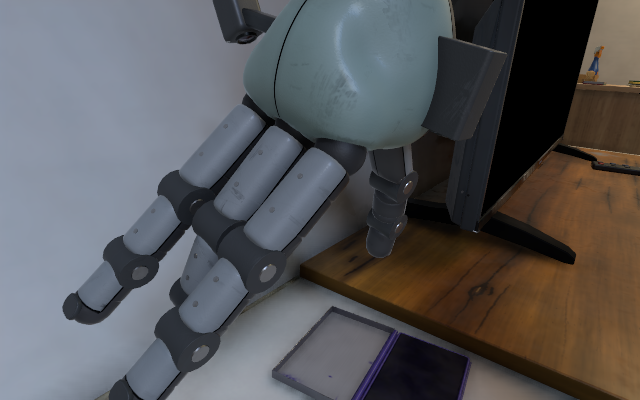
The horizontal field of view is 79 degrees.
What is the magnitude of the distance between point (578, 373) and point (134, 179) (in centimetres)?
40.7

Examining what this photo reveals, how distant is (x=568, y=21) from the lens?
2.534 ft

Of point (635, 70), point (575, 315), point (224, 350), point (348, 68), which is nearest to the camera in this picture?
point (348, 68)

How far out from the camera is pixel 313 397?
323 mm

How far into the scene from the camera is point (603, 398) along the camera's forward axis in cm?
32.5

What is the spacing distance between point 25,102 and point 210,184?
154 mm

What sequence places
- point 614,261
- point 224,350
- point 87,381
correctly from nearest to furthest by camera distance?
point 87,381 → point 224,350 → point 614,261

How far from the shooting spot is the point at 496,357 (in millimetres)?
372

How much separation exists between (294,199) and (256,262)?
0.079ft

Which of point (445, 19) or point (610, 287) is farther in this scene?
point (610, 287)

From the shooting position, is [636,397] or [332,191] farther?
[636,397]

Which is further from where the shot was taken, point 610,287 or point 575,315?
point 610,287

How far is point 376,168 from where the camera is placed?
0.215 metres

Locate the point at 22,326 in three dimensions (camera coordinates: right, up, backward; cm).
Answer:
(-19.4, -8.3, -25.3)

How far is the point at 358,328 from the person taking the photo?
412mm

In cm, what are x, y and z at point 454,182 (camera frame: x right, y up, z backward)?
(18.9, 2.5, -54.3)

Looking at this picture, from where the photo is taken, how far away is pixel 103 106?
26.2 cm

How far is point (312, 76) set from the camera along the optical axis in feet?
0.414

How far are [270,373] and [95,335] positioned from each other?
147mm

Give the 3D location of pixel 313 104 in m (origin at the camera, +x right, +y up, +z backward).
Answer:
(-0.002, 0.032, -0.128)

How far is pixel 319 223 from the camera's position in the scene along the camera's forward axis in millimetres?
520
